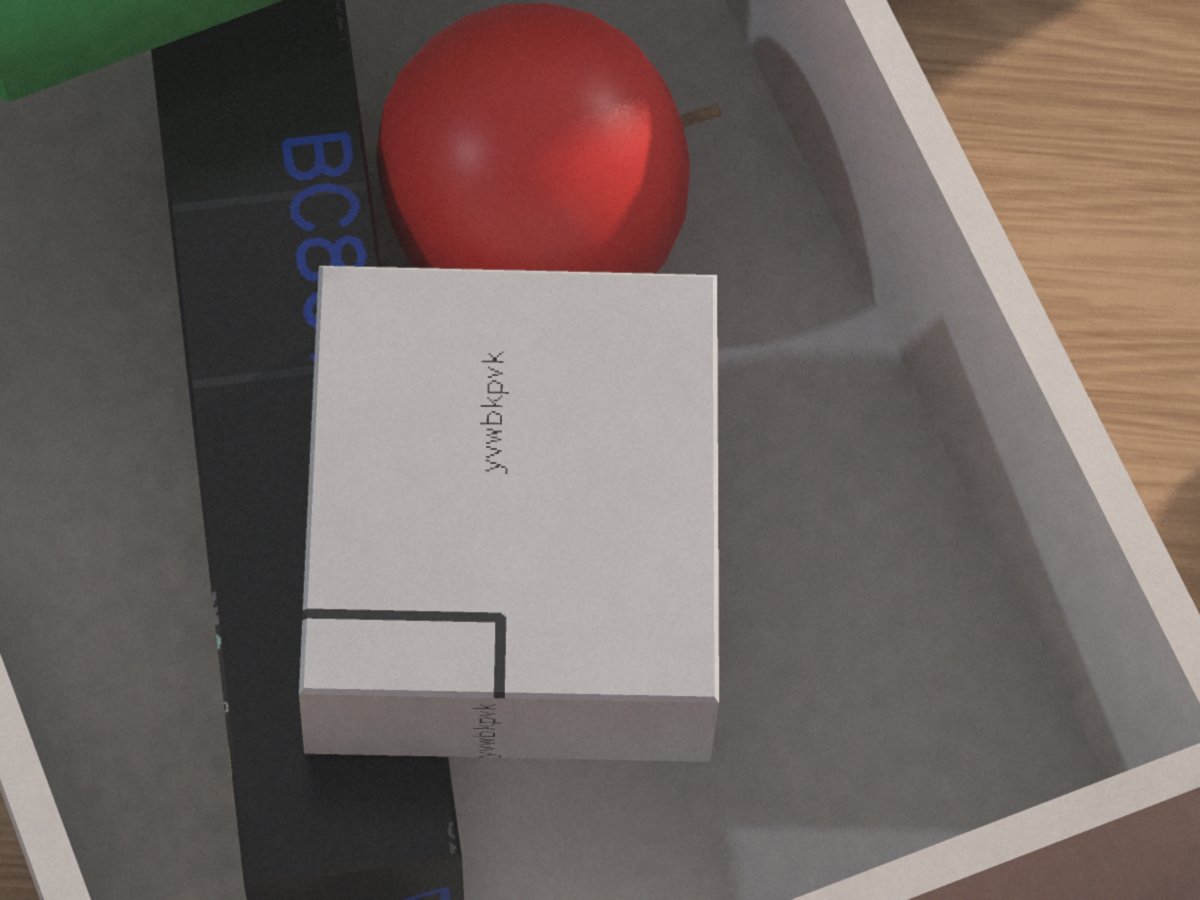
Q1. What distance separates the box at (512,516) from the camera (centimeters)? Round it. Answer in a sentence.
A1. The z-distance from the camera to the box at (512,516) is 69 centimetres.

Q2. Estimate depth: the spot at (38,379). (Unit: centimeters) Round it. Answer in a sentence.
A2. The z-distance from the camera to the spot at (38,379) is 78 centimetres.

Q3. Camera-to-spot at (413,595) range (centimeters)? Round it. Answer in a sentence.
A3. In camera coordinates, the spot at (413,595) has a depth of 68 centimetres.

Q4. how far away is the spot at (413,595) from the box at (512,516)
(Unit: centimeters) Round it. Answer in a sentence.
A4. The distance from the box at (512,516) to the spot at (413,595) is 2 centimetres.

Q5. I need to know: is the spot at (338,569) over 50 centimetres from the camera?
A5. Yes.

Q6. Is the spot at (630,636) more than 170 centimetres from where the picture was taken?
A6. No.

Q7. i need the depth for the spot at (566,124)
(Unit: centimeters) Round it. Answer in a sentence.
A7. The camera is separated from the spot at (566,124) by 74 centimetres.

